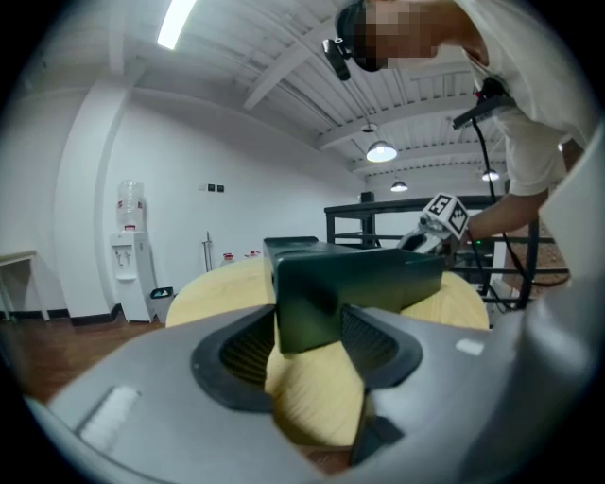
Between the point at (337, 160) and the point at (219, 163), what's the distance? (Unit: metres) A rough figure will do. Approximately 2.8 meters.
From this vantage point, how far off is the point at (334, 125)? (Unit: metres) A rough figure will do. Approximately 2.2 meters.
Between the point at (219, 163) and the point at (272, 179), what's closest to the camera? The point at (219, 163).
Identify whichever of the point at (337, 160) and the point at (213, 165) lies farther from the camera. The point at (337, 160).
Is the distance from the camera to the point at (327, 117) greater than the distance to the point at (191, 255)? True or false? True.
